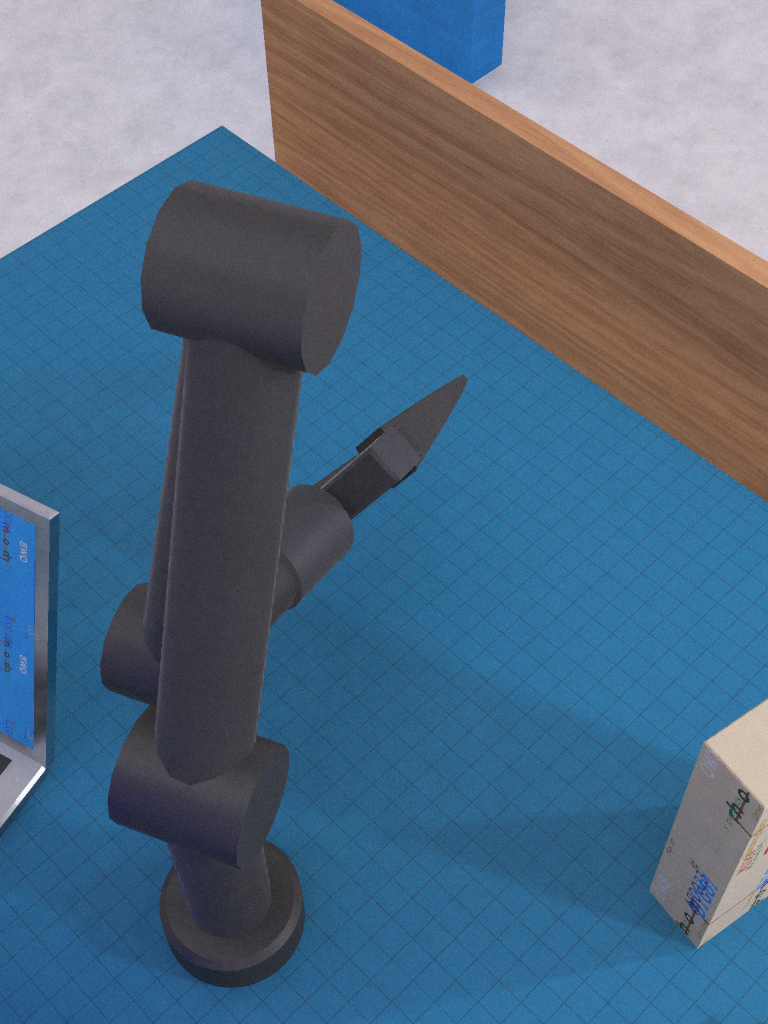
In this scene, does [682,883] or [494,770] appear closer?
[682,883]

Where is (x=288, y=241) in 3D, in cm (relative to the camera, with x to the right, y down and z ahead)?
(-3.4, -9.5, 49.9)

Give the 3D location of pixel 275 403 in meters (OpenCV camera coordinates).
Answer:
(-0.041, -0.041, 0.536)

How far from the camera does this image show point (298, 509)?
0.780 metres

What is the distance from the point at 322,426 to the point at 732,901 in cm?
43.5

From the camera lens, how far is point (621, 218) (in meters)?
0.996

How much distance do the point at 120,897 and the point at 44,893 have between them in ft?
0.142

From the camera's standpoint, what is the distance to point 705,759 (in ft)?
2.159

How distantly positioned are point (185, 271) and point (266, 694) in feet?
1.372

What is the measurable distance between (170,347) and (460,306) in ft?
0.721

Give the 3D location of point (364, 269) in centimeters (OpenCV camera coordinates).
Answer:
(-1.5, -18.8, 109.5)

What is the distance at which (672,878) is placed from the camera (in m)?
0.759

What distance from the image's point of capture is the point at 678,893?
29.98 inches

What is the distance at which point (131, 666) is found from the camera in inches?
27.69

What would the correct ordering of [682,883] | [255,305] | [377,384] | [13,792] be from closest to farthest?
1. [255,305]
2. [682,883]
3. [13,792]
4. [377,384]

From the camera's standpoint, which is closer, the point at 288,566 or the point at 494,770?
the point at 288,566

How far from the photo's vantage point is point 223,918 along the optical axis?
724mm

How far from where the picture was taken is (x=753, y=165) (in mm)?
2367

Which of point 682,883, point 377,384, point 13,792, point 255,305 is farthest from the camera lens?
point 377,384

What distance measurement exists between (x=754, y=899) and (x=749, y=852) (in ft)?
0.367

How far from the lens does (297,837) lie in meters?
0.818
